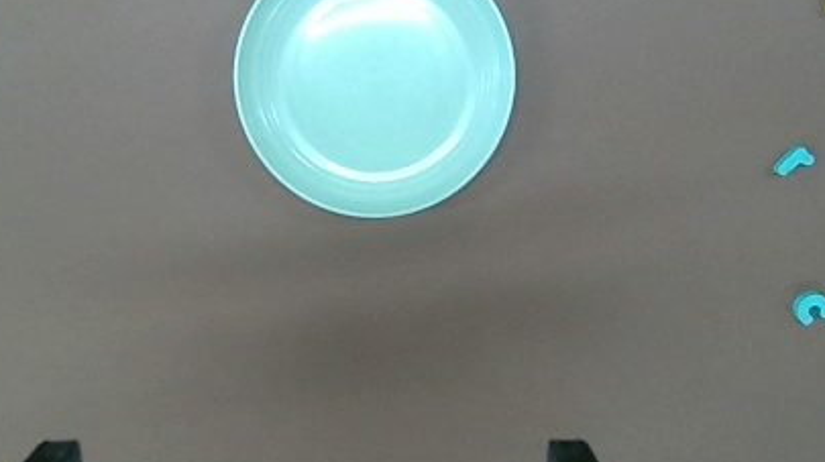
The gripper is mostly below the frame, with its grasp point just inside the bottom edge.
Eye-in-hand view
From the fingertips, how would one move along the gripper's axes to arrive at the green plate at [375, 58]? (in centimeters) Reply in plain English. Answer: 1.6 centimeters right, 9.9 centimeters up and 41.4 centimeters forward to reach the green plate at [375, 58].
